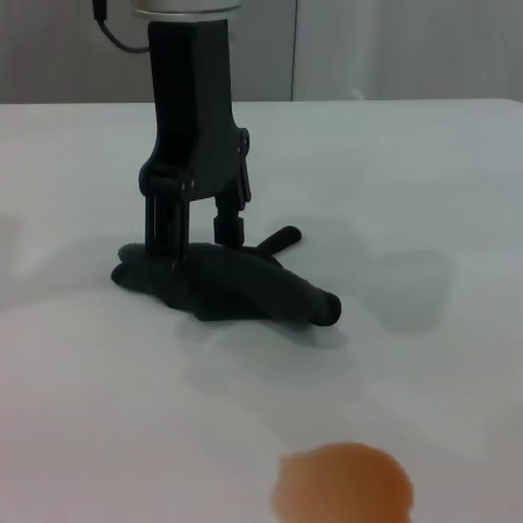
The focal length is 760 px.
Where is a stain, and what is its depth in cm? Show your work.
Position in the image: (339, 482)
Endpoints: (277, 482), (410, 482)
Size in the image = 410 − 277 = 133 px
Physical size ≈ 6.3 cm
Depth = focal length × physical size ÷ size in the image = 760 × 6.3 ÷ 133 = 36.0 cm
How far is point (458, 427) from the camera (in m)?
0.398
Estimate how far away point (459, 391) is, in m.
0.421
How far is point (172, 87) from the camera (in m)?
0.376
